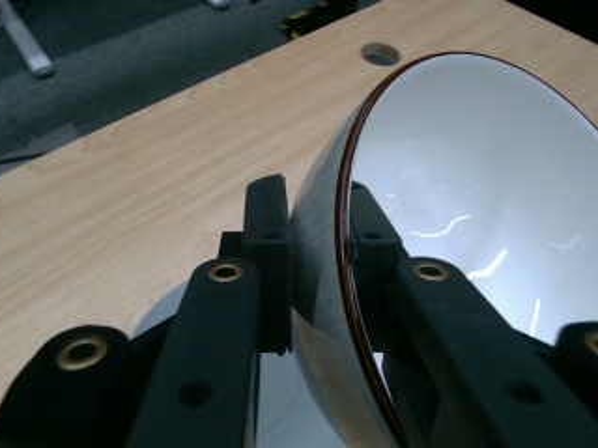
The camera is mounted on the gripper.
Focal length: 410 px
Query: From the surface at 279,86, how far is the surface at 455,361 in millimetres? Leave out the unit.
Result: 438
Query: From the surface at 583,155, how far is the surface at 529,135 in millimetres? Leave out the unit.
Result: 23
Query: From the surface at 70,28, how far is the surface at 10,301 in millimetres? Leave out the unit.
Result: 1719
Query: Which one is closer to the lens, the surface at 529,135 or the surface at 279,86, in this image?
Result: surface at 529,135
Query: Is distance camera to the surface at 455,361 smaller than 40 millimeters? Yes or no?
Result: no
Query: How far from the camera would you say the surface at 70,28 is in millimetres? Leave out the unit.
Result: 1600
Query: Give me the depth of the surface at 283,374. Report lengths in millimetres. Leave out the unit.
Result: 277
